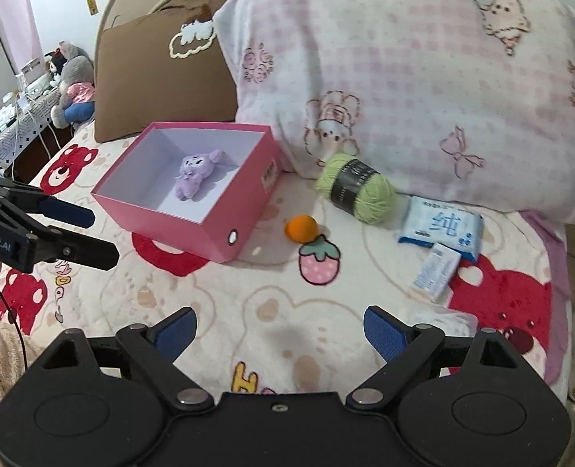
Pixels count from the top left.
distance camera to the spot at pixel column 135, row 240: 50.9 cm
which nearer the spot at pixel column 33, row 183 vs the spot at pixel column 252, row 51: the spot at pixel column 252, row 51
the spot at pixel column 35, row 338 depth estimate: 39.4 cm
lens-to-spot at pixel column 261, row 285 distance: 41.2 cm
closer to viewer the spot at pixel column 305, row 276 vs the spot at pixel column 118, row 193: the spot at pixel column 305, row 276
